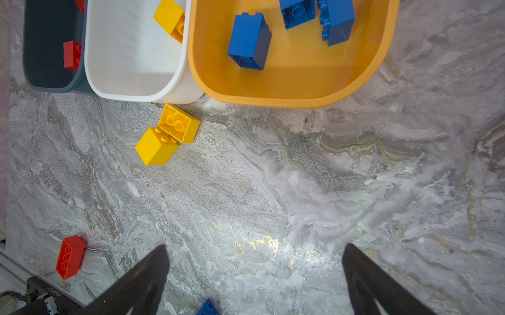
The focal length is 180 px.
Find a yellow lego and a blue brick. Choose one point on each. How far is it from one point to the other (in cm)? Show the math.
Yellow lego: pixel (177, 124), depth ≈ 23.0 cm
Blue brick: pixel (251, 34), depth ≈ 17.8 cm
Offset across the image ≈ 12.2 cm
Depth offset = 23.0 − 17.8 = 5.2 cm
Total distance = √(offset across the image² + depth offset²) = √(12.2² + 5.2²) = 13.3 cm
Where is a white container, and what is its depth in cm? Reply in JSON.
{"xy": [135, 60], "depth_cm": 27.5}
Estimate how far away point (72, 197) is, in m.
0.351
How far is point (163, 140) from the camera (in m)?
0.232
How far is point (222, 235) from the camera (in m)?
0.233
